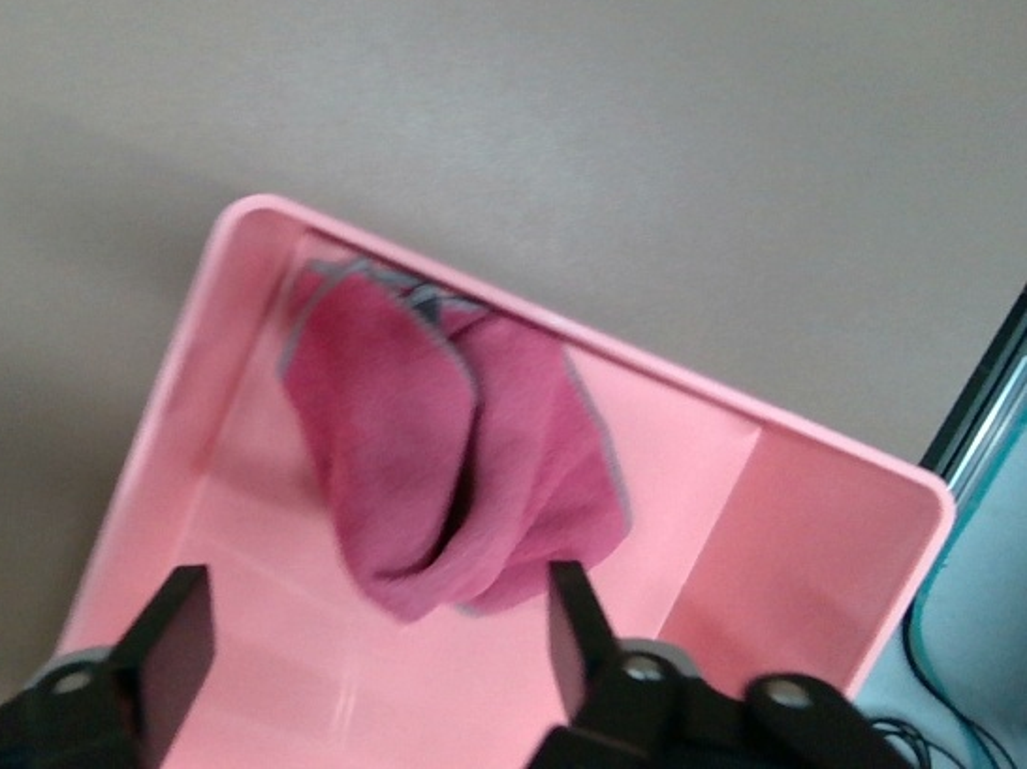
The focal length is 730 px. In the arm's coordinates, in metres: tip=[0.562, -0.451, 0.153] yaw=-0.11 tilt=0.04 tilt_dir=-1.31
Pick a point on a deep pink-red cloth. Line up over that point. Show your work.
Deep pink-red cloth: pixel (459, 448)
Going straight down, the gripper lands at: (391, 457)
Offset right in the image ~ 0.024 m
Offset up in the image ~ -0.001 m
Image right, in the arm's axes = (cos(yaw), sin(yaw)) = (cos(-0.11), sin(-0.11)) = (0.994, -0.110)
Image up, in the arm's axes = (-sin(yaw), cos(yaw)) = (0.110, 0.994)
Move = offset right * image right + offset up * image up = 0.024 * (0.994, -0.110) + (-0.001) * (0.110, 0.994) = (0.024, -0.004) m
Target = tip + move = (0.562, -0.451) + (0.024, -0.004) = (0.586, -0.455) m
Distance to move = sqrt(0.024**2 + (-0.004)**2) = 0.024 m
Lined up before moving (within 0.02 m)? 0.024 >= 0.02, so no
